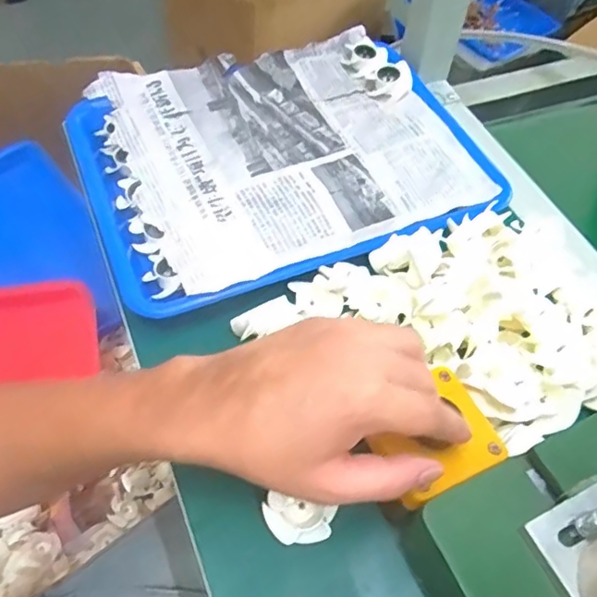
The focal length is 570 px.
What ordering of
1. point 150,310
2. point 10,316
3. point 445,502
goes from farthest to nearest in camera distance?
point 10,316
point 150,310
point 445,502

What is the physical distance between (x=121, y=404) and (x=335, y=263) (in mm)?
214

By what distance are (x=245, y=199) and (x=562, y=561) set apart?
33.3 cm

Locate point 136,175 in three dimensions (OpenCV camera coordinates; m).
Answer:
(-0.136, -0.103, 0.479)

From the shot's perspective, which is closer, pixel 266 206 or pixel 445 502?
pixel 445 502

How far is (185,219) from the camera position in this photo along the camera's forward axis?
45.4 cm

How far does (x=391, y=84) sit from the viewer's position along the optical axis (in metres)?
0.559

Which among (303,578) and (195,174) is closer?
(303,578)

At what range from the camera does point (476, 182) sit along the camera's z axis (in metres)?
0.504

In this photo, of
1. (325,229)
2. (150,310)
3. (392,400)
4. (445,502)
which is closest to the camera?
(392,400)

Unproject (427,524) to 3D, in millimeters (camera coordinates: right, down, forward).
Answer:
(69, 121, 306)

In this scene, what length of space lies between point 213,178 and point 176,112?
0.302 ft

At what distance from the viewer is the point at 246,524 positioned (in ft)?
1.155

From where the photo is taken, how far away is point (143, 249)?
1.486 ft

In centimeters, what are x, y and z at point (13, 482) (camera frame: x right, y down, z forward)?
(-15.0, 9.7, 30.0)

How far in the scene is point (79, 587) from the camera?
1.608ft

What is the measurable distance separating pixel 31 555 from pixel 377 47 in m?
0.711

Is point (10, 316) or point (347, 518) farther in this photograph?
point (10, 316)

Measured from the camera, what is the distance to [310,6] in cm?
141.0

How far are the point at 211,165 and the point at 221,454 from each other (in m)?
0.299

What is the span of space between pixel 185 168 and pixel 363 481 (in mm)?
321

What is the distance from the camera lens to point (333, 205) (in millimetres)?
474

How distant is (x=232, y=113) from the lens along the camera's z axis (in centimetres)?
53.1
